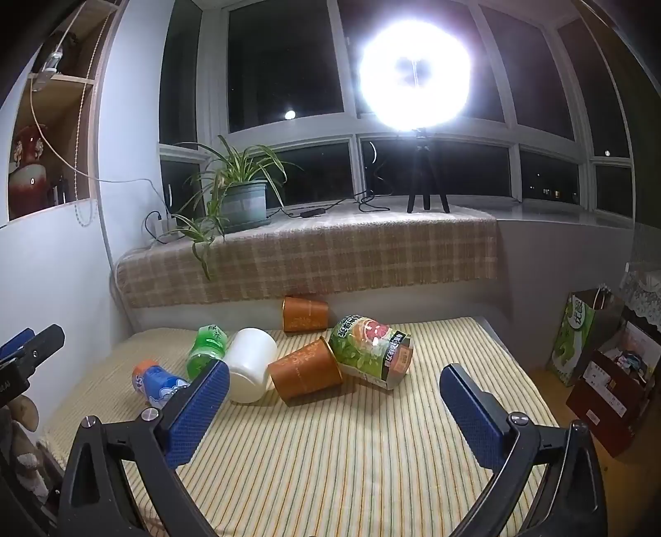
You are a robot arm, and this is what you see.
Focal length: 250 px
Question: Need to know how much deeper the spot at (371, 389) is than the spot at (252, 497). I need it in cm. Number only.
Answer: 14.8

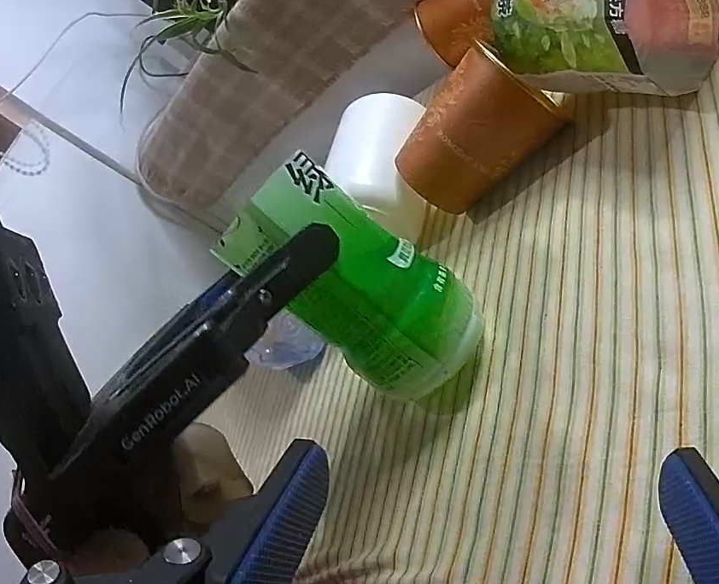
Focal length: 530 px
Question: Need to know how much deeper the spot at (323, 107) is than the spot at (646, 382). I need it in cm. Number only.
Answer: 39.4

